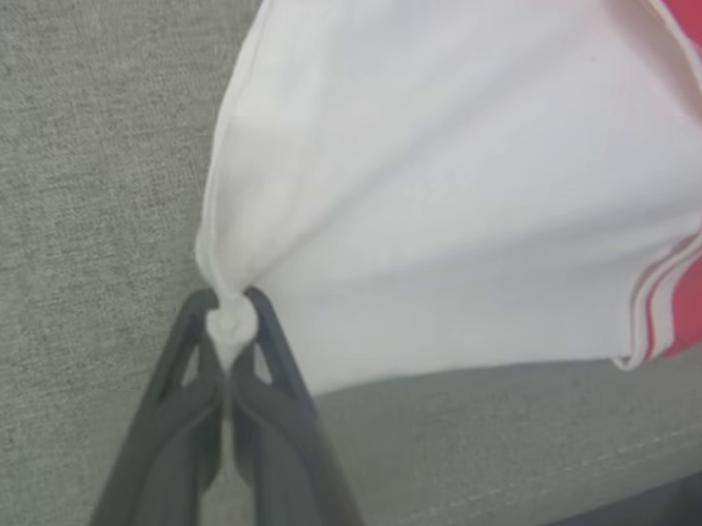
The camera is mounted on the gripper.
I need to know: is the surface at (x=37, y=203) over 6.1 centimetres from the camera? yes
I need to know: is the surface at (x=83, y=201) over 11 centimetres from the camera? yes
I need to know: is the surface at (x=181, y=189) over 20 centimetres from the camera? no
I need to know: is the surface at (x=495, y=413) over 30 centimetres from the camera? no
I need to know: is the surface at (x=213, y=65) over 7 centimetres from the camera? yes
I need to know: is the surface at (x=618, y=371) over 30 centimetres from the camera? no
